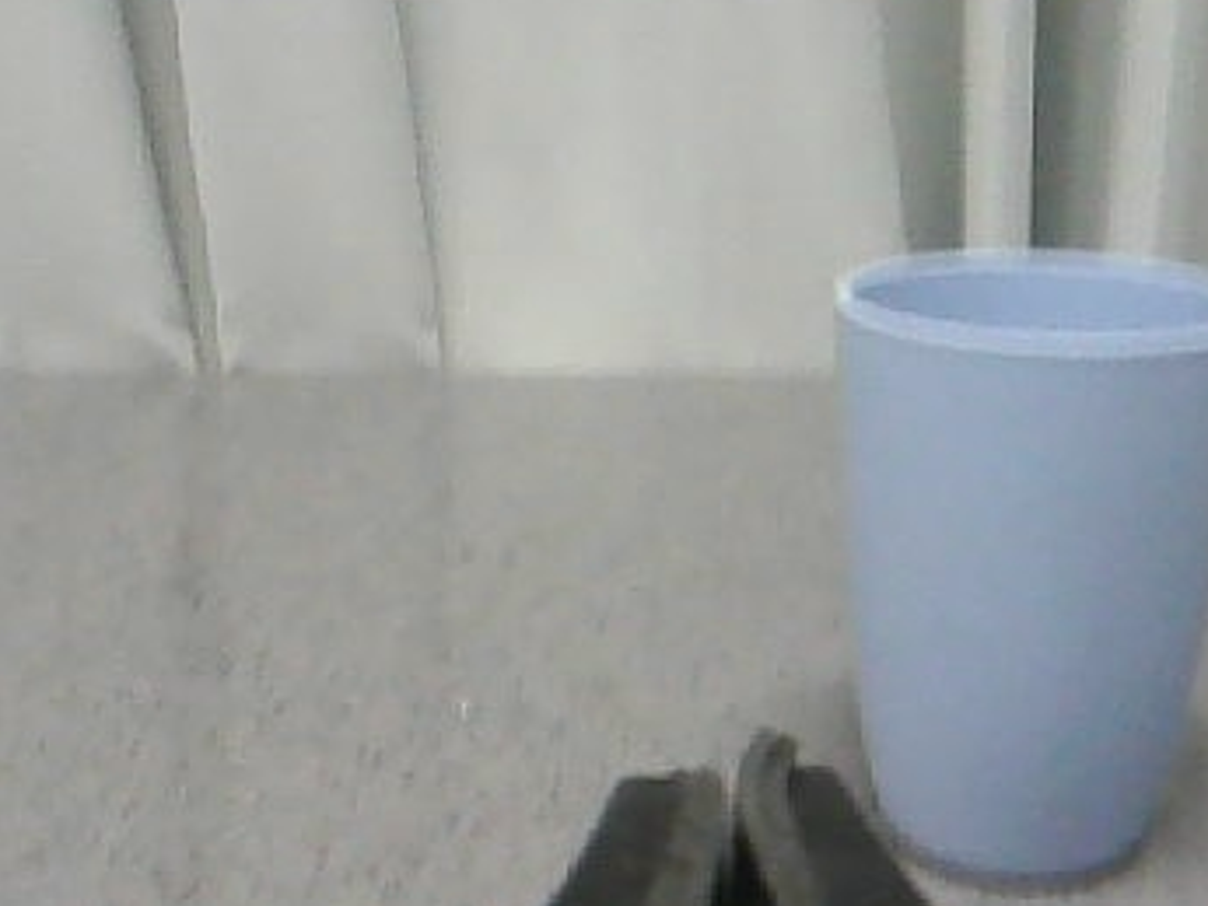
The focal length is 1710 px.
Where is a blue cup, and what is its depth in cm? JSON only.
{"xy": [1045, 554], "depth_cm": 29.7}
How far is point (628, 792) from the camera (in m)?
0.117
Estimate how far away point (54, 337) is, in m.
0.676
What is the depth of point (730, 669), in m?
0.420
